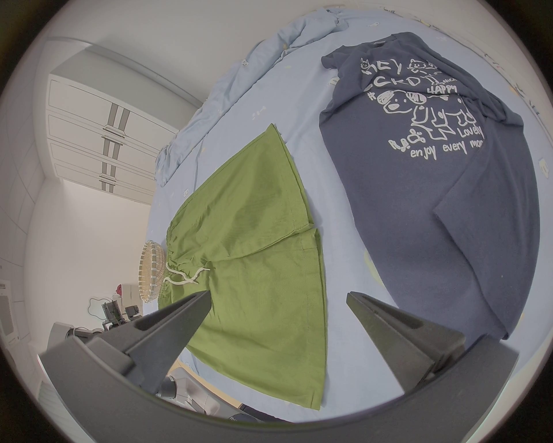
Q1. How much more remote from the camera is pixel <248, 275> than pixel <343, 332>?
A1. 9.6 cm

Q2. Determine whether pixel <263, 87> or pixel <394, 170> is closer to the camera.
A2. pixel <394, 170>

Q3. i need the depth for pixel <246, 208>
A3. 25.3 cm

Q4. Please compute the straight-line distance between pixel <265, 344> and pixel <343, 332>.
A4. 12.0 cm

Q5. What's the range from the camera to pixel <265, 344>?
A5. 18.8 cm

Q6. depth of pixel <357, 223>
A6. 16.3 cm

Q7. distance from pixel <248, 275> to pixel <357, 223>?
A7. 18.2 cm

